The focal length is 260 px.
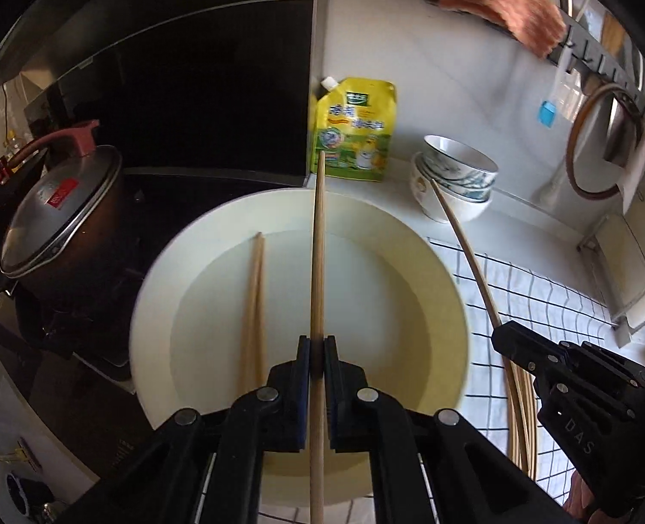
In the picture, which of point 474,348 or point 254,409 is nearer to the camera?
point 254,409

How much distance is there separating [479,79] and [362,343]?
41.6 cm

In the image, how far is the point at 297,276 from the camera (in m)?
0.27

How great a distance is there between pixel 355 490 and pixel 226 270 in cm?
24.1

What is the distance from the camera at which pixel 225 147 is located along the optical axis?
14.89 inches

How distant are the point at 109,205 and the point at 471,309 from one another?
16.50 inches

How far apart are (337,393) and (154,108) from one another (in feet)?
1.60

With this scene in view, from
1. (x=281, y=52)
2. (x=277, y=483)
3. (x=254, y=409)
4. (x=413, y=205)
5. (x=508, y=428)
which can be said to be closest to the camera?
(x=254, y=409)

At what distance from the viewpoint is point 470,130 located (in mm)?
346

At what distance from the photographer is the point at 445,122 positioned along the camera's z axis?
0.35 metres

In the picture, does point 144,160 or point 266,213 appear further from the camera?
point 144,160

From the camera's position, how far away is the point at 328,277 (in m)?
0.28

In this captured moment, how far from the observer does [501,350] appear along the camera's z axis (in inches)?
5.03

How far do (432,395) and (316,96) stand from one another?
406mm

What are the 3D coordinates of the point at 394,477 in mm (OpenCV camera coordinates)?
(17, 48, 43)

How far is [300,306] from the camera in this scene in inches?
9.97

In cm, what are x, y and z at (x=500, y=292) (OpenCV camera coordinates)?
(25.3, 3.9, 30.8)

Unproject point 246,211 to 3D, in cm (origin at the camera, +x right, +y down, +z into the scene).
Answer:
(-8.2, -5.5, 27.2)

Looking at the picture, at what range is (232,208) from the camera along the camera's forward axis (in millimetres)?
259

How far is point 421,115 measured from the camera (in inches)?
13.83

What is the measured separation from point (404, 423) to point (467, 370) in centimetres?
14.4

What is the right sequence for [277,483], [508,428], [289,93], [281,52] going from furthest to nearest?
1. [289,93]
2. [281,52]
3. [508,428]
4. [277,483]

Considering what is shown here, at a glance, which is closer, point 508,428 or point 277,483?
point 277,483
